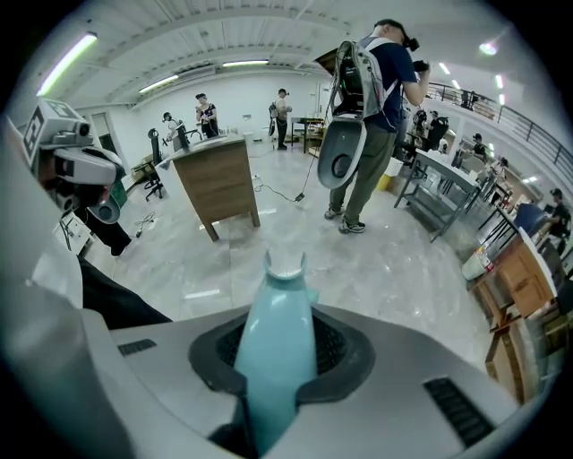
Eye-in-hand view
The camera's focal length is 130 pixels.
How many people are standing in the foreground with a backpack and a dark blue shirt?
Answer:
There is one such person.
Which has more distance from the camera: the wooden desk at (219, 180) or the spot at pixel (392, 260)?
Answer:
The spot at pixel (392, 260)
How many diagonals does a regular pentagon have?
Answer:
A regular pentagon has five diagonals.
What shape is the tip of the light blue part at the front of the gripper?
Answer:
It is forked, with a curved U-shaped notch between two points.
Any idea how far the wooden desk at (219, 180) is from the spot at pixel (217, 275)?
Answer:
67.7 cm
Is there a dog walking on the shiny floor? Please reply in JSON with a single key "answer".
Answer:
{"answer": "no"}
